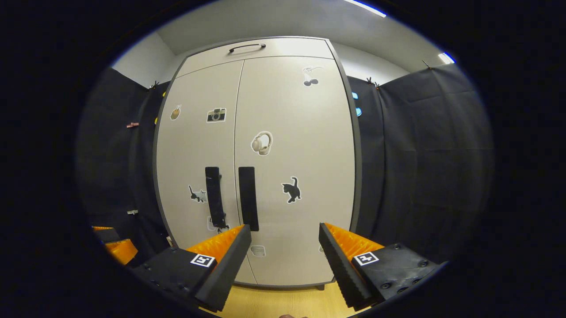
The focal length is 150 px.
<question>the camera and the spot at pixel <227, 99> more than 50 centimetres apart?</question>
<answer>Nope</answer>
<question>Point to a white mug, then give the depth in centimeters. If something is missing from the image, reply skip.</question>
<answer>skip</answer>
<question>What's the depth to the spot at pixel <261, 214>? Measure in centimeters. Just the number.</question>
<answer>28</answer>
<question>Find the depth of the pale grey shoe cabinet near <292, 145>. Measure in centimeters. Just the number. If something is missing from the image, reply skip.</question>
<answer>28</answer>
